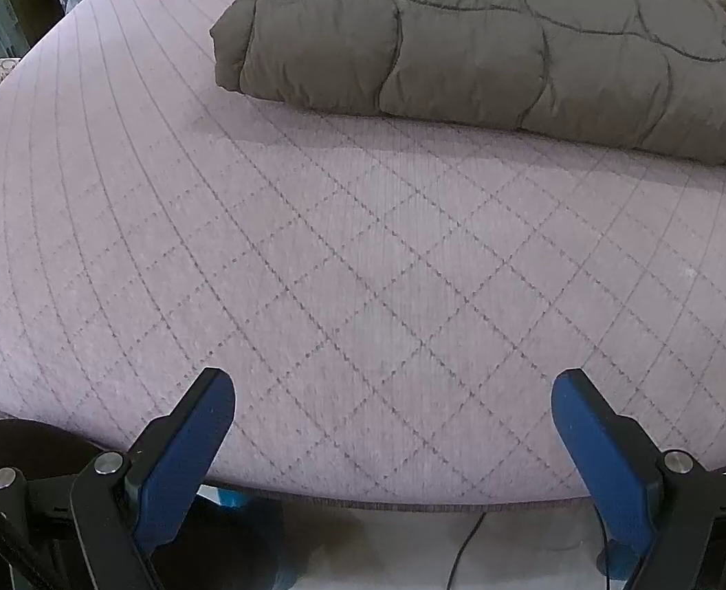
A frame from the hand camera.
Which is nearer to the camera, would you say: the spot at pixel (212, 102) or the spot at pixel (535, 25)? spot at pixel (535, 25)
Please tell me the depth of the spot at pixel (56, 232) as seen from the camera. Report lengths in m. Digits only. 0.247
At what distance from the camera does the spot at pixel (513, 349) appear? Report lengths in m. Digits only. 0.202
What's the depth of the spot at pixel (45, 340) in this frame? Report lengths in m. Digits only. 0.213
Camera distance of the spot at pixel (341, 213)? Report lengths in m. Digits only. 0.244
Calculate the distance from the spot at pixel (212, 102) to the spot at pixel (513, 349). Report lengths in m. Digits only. 0.293
